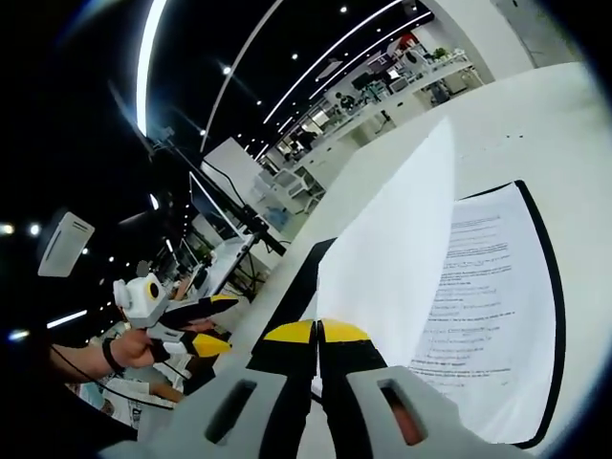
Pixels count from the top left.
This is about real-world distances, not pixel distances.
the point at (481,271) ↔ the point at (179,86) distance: 3.64 metres
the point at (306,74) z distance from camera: 4.04 metres
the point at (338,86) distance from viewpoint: 4.62 metres
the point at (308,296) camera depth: 0.38 metres
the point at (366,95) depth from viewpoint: 4.38 metres
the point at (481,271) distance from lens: 0.15 metres
